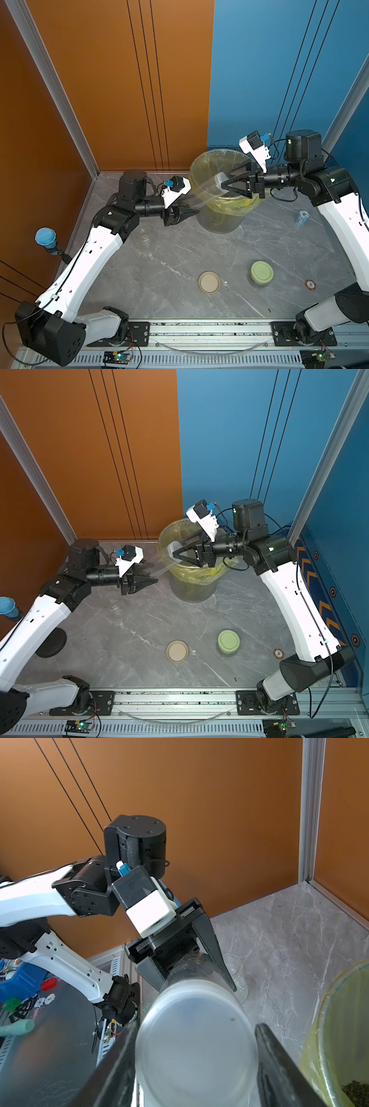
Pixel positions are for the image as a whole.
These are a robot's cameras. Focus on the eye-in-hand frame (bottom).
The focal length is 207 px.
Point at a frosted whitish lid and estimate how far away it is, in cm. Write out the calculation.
Pixel: (195, 1041)
Endpoints: (135, 1043), (256, 1043)
Size in pixels = 256 - 135 = 121 px
Physical size ≈ 4.8 cm
Depth = focal length × physical size / size in pixels = 207 × 4.8 / 121 = 8.2 cm
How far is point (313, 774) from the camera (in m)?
0.64
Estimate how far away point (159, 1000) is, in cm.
8.6
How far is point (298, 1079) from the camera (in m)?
0.06
